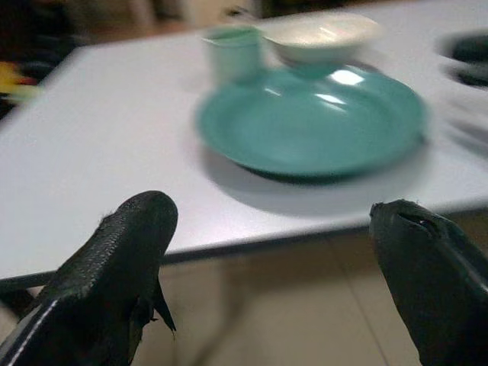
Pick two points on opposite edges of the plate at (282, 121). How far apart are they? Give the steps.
Real size ≈ 21.8 cm
Edge pixels: (197, 125), (424, 116)
Apparent size = √((424 - 197)² + (125 - 116)²) = 227 px
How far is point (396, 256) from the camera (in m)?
0.084
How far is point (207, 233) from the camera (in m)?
0.250
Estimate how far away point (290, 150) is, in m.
0.330
